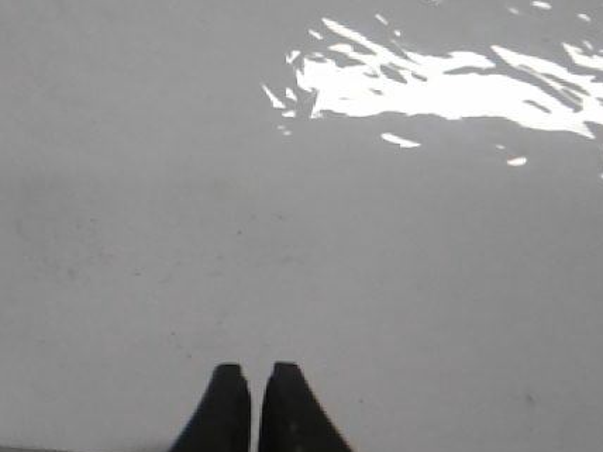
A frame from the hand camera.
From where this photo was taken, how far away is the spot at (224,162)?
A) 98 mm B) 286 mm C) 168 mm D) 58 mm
C

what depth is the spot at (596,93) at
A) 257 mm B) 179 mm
B

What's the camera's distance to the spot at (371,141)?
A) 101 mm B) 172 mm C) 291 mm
B

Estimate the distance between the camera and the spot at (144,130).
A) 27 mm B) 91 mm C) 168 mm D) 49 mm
C

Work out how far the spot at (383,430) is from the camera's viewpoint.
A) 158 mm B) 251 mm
A

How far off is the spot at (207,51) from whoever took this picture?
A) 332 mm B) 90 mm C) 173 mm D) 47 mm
C

